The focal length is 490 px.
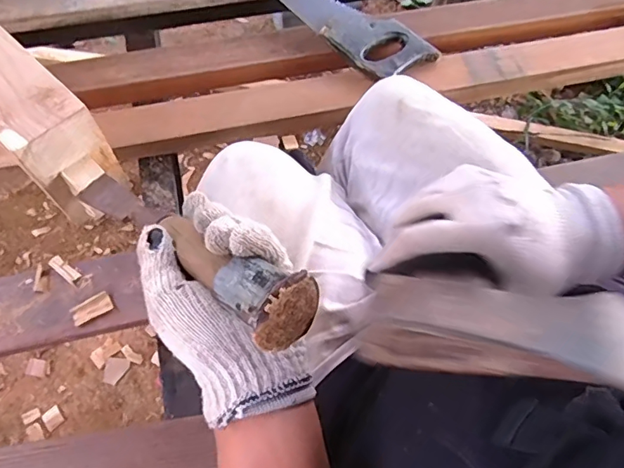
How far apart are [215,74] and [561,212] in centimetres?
61.1

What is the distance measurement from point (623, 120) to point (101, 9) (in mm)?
2063

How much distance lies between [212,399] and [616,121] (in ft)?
7.057

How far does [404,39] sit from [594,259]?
59.6 cm

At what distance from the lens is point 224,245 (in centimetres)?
30.2

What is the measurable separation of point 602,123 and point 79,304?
6.601 feet

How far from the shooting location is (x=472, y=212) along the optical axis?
25.1cm

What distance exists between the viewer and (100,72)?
2.482 ft

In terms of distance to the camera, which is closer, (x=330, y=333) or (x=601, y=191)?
(x=601, y=191)

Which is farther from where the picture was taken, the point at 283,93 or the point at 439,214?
the point at 283,93

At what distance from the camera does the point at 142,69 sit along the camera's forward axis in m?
0.759

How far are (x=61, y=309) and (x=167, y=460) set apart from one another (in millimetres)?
206

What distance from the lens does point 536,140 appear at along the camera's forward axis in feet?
6.103

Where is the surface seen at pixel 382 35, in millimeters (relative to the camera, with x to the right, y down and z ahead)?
(111, -311, 763)

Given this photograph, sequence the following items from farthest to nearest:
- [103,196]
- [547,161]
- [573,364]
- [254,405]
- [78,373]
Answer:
[547,161] > [78,373] > [103,196] > [254,405] > [573,364]

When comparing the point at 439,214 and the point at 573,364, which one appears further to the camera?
the point at 439,214

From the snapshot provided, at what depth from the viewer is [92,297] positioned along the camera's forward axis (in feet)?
1.816

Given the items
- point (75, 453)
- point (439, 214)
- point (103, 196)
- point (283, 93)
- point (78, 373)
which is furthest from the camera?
point (78, 373)

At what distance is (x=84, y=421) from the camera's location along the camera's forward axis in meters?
1.394

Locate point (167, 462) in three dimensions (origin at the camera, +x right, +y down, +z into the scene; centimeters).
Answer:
(-15.5, 24.4, 51.9)

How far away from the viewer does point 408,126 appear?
21.11 inches

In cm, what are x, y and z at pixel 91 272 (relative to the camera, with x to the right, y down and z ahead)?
(-25.7, 4.5, 56.6)

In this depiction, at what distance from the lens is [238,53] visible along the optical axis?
0.770 metres
